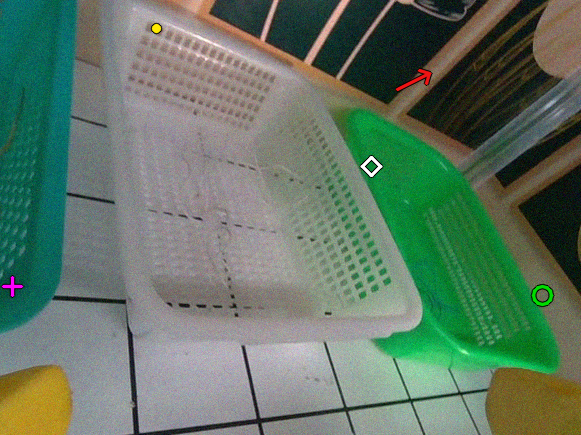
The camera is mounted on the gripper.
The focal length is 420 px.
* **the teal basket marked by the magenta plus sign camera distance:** 19.7 centimetres.
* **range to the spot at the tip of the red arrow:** 62.6 centimetres.
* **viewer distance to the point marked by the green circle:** 70.7 centimetres.
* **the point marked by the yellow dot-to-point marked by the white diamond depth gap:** 9.2 centimetres.
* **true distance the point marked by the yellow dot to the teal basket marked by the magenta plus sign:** 31.8 centimetres.
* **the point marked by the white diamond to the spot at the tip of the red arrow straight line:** 21.2 centimetres.
